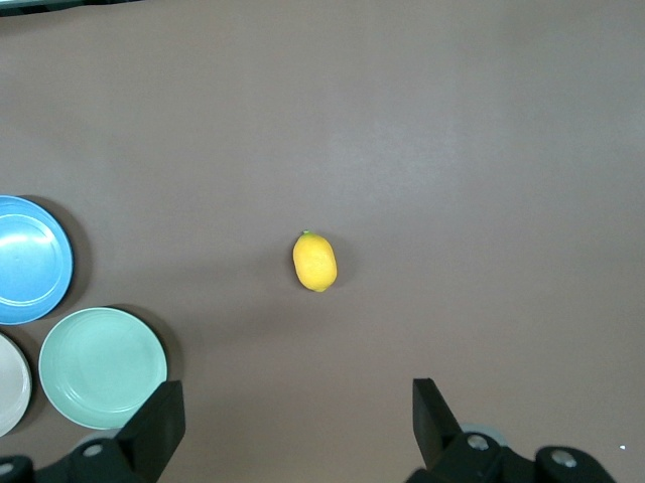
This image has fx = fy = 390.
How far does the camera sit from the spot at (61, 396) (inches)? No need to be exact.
It's roughly 24 inches from the lens.

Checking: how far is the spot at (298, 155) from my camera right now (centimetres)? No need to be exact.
Close to 59 centimetres.

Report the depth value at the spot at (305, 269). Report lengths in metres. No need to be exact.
The spot at (305, 269) sits about 0.54 metres away.

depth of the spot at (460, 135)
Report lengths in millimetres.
Roughly 592 millimetres.

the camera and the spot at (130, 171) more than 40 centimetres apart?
Yes.

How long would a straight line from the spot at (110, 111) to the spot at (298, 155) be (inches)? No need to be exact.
12 inches

